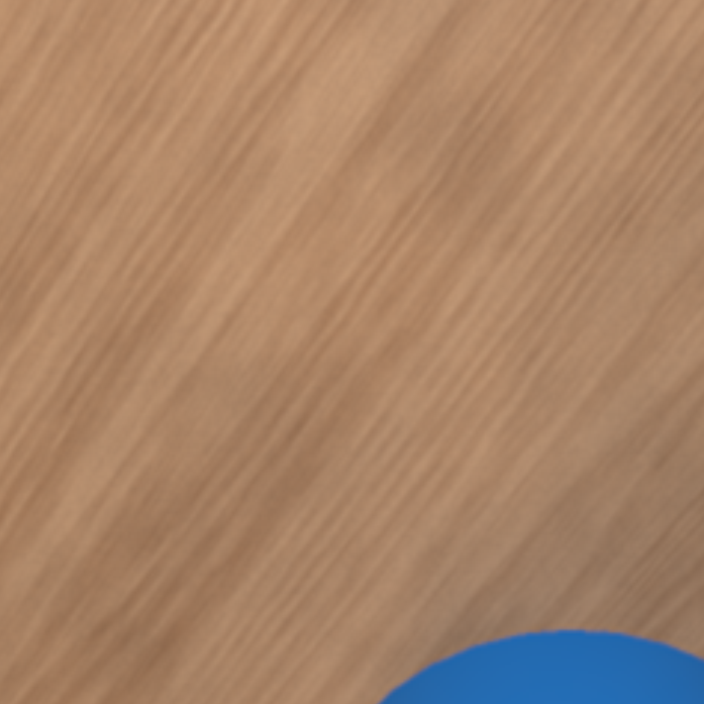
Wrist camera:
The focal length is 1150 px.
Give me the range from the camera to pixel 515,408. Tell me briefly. Pixel 515,408 sits 16.6 centimetres from the camera.
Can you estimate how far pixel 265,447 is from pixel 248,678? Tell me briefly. The distance from pixel 248,678 to pixel 265,447 is 3.9 centimetres.
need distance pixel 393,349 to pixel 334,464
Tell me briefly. Measured in 3D, the distance from pixel 393,349 to pixel 334,464 is 2.0 centimetres.
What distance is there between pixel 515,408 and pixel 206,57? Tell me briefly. Taking depth into account, pixel 515,408 and pixel 206,57 are 6.4 centimetres apart.
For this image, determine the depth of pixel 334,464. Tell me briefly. Along the camera's viewing axis, pixel 334,464 is 17.1 centimetres out.
